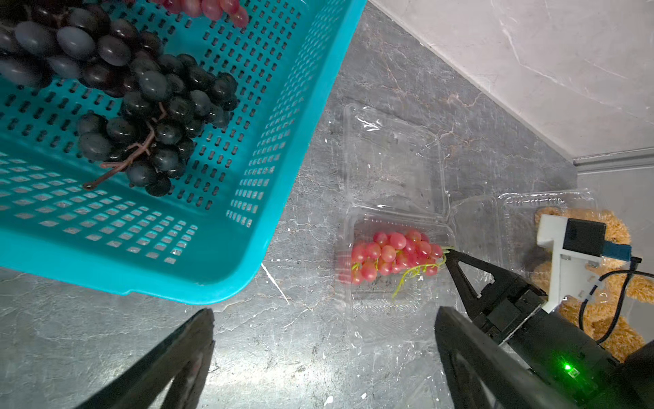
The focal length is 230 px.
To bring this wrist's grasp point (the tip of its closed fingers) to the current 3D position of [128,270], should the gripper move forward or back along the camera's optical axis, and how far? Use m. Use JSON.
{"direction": "forward", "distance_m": 0.030}

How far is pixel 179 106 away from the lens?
6.65 inches

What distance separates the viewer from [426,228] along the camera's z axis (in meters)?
0.366

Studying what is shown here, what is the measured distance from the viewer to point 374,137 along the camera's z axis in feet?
1.089

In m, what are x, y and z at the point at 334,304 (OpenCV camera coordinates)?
(0.011, 0.130, 0.293)

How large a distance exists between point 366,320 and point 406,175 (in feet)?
0.673

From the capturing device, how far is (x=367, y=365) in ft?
1.010

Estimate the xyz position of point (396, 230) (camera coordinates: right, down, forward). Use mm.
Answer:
(105, 49, 340)

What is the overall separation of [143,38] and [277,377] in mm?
332

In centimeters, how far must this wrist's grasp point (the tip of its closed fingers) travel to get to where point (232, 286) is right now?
7.8

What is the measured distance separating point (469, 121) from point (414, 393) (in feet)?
1.425

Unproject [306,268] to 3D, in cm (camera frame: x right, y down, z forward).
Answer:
(-2.5, 8.3, 28.0)

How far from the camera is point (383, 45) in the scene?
0.348m

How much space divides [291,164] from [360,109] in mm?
196

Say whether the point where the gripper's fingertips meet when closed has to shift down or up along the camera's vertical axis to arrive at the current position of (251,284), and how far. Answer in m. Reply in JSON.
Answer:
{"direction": "down", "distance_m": 0.041}

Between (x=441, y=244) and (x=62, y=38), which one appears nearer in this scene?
(x=62, y=38)

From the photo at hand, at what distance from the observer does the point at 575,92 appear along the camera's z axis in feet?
1.425

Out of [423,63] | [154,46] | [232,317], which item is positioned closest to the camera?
[154,46]

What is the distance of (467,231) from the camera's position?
0.407 meters

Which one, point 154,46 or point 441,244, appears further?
point 441,244

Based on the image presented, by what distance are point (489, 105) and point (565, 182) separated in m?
0.332

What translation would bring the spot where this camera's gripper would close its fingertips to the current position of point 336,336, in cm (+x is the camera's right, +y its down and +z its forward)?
(1.2, 11.7, 19.6)

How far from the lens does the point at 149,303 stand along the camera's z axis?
8.47 inches

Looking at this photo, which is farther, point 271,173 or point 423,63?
point 423,63

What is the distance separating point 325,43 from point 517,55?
0.388m

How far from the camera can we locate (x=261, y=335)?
0.834ft

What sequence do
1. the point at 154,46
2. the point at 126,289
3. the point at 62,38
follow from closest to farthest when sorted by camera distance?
1. the point at 126,289
2. the point at 62,38
3. the point at 154,46
